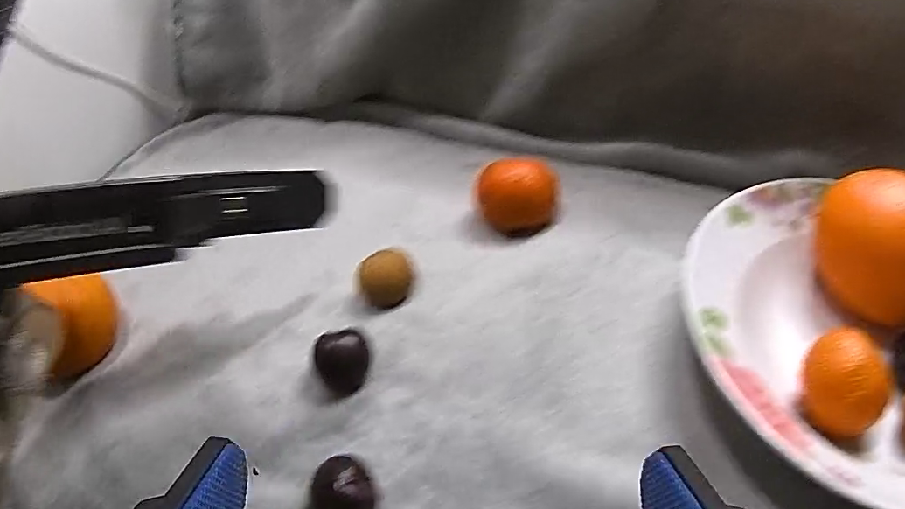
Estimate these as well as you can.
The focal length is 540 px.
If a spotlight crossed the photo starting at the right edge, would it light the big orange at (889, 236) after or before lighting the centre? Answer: before
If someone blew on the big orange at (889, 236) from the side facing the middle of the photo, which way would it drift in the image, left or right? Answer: right
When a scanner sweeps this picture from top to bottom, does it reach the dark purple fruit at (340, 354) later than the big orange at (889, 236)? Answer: yes
